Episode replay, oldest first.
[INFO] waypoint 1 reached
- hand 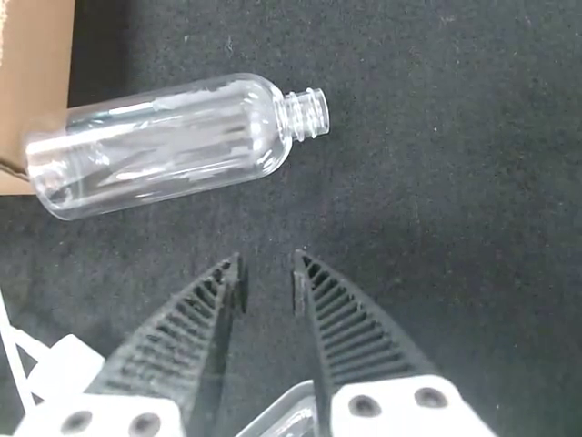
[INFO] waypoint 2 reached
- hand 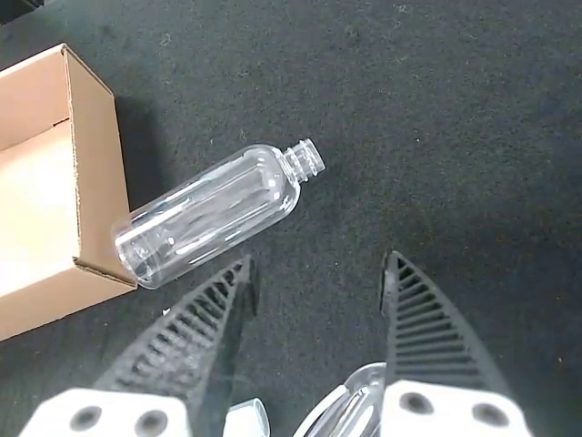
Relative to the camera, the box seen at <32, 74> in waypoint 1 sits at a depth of 6.4 inches.
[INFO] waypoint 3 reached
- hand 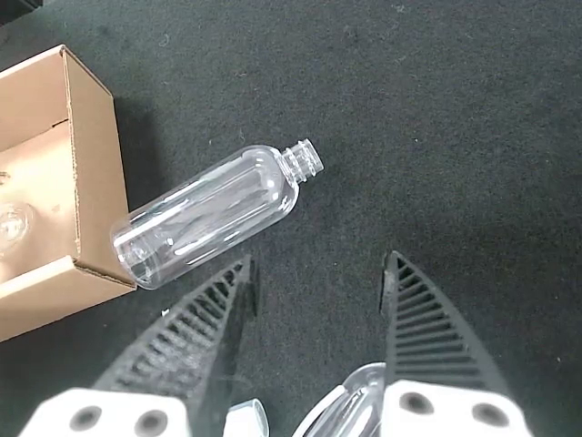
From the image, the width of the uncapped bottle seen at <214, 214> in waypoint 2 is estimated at 1.6 inches.
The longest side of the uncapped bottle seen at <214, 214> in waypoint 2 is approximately 4.3 inches.
